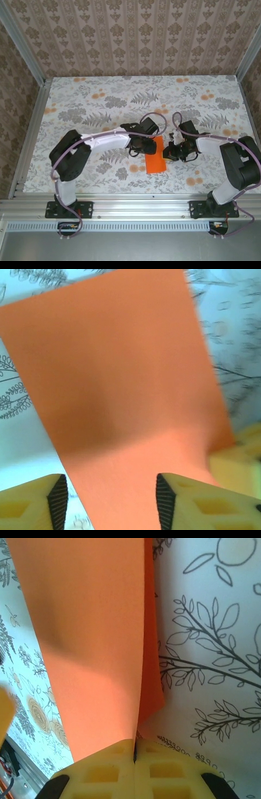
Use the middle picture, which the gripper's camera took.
Input: Tool tip moves 2 centimetres along its heading. Still short of the paper at (111,389) afterwards? Answer yes or no.
Output: yes
